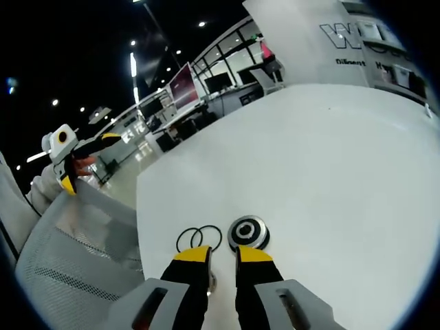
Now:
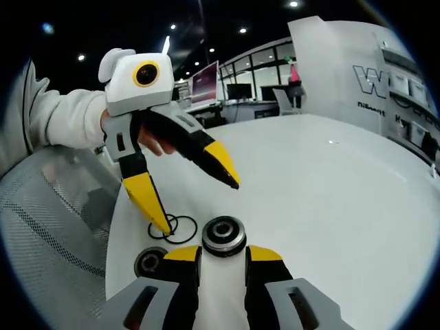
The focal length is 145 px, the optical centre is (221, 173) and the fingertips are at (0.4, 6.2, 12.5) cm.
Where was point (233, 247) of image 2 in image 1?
[259, 244]
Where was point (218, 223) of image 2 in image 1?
[240, 225]
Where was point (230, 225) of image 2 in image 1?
[251, 224]
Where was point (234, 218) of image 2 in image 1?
[252, 216]
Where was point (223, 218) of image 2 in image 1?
[243, 219]
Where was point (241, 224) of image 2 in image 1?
[261, 220]
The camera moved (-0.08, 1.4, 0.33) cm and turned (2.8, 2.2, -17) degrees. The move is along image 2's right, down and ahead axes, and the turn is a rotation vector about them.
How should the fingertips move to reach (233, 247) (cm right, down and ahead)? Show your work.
Match in image 1: (259, 244)
Lens distortion: too large to triangulate
Depth ≈ 11.8 cm
Right of the camera ≈ 1.1 cm
Down from the camera ≈ 6.6 cm
Offset = (right, down, depth) − fingertips = (1.1, 6.6, 11.8) − (0.4, 6.2, 12.5) = (0.7, 0.4, -0.7) cm
If I closed now, would that point be between the fingertips? yes
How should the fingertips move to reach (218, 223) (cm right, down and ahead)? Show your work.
Match in image 1: (240, 225)
Lens distortion: too large to triangulate
Depth ≈ 13.9 cm
Right of the camera = (x − centre x) × depth / focal length = (218 − 221) × 13.9 / 145 = -0.3 cm
Down from the camera = (y − centre y) × depth / focal length = (223 − 173) × 13.9 / 145 = 4.8 cm
Offset = (right, down, depth) − fingertips = (-0.3, 4.8, 13.9) − (0.4, 6.2, 12.5) = (-0.7, -1.4, 1.4) cm
If I closed now, would that point be between the fingertips? maybe
